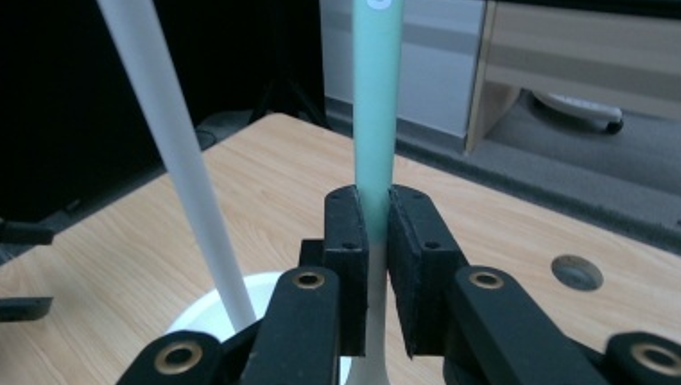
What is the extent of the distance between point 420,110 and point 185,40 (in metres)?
0.998

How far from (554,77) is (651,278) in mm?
1053

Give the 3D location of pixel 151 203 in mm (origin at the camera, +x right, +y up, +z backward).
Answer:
(-267, -15, -549)

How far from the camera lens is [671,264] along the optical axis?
413 mm

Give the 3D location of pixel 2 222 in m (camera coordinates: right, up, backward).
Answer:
(-0.322, -0.029, -0.368)

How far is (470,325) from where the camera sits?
0.209 ft

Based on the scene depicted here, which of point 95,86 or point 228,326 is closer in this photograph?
point 228,326

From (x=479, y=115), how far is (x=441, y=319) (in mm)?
1603

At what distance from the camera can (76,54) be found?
1261mm

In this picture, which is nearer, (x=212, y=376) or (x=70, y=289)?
(x=212, y=376)

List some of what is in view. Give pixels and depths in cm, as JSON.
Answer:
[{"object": "mint-green plastic toothbrush", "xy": [377, 94], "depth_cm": 8.8}]

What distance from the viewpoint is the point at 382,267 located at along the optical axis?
114 mm

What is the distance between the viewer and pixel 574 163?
5.000 ft

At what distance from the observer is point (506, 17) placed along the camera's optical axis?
1.262 m

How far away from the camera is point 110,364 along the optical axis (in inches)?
14.33

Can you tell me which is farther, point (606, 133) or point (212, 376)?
point (606, 133)

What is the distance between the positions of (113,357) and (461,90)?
1.412 meters

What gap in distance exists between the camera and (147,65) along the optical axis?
0.161 m
